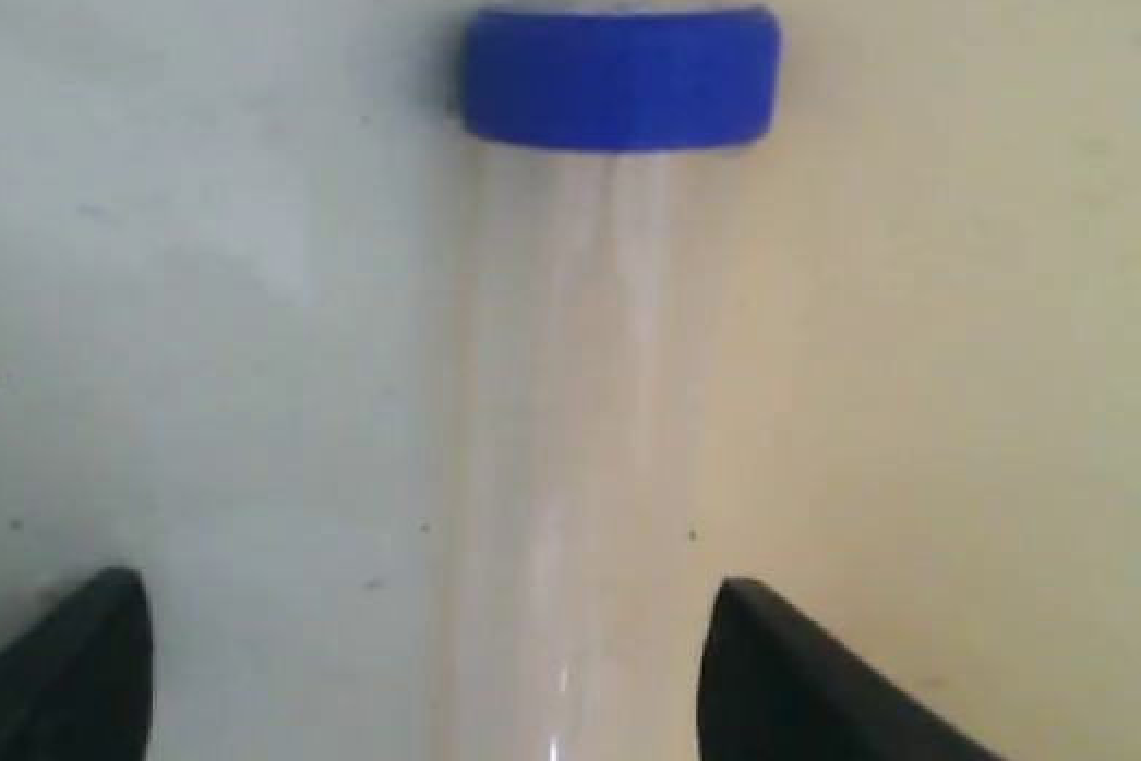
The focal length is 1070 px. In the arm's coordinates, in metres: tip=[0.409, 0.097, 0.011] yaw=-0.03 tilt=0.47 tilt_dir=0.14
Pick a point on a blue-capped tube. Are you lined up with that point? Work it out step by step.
Blue-capped tube: pixel (557, 502)
Where the gripper would land: (377, 590)
Error right in the image ≈ 0.025 m
Error up in the image ≈ 0.008 m
Image right, in the arm's axes = (cos(yaw), sin(yaw)) = (cos(-0.03), sin(-0.03)) = (1.000, -0.030)
Image up, in the arm's axes = (-sin(yaw), cos(yaw)) = (0.030, 1.000)
Move = error right × image right + error up × image up = 0.025 × (1.000, -0.030) + 0.008 × (0.030, 1.000) = (0.025, 0.007) m
New position = tip + move = (0.409, 0.097) + (0.025, 0.007) = (0.434, 0.104) m
Length of the move = √(0.025² + 0.007²) = 0.026 m
Lined up (within 0.02 m)? 0.026 ≥ 0.02, so no
